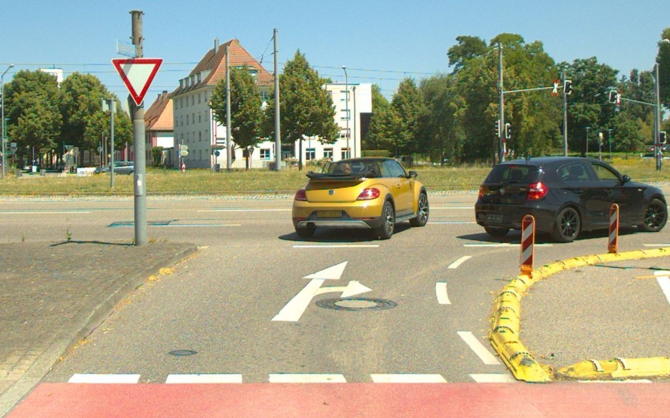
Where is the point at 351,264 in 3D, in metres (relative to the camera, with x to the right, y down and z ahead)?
(0.22, 0.74, 12.75)

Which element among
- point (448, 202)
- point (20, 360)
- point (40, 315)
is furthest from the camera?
point (448, 202)

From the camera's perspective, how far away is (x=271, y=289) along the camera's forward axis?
10.3 meters

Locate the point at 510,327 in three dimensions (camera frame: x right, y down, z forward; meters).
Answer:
(1.46, 0.95, 7.72)

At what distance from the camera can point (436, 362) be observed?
6747mm

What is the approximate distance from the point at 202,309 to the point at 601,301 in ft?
13.6

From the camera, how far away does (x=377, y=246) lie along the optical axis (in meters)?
15.0

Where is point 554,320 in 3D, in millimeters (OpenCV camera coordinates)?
(2034, 980, 8597)

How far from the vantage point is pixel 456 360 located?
22.5 feet

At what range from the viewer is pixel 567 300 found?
9.72 m

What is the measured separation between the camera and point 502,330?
7621mm

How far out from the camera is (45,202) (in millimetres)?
28164

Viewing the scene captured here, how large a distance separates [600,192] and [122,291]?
738 cm

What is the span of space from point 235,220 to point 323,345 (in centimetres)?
1319

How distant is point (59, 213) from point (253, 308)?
16.3 meters

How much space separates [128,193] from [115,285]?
70.5 feet

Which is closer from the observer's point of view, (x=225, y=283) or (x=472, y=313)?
(x=472, y=313)

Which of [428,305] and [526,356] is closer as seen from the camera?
[526,356]

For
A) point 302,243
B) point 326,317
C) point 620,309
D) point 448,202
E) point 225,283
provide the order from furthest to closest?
point 448,202 > point 302,243 > point 225,283 > point 620,309 > point 326,317

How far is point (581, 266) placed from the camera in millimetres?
12313

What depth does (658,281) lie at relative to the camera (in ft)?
36.0

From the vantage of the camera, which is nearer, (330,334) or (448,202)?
(330,334)

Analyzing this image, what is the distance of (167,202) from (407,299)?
1875cm
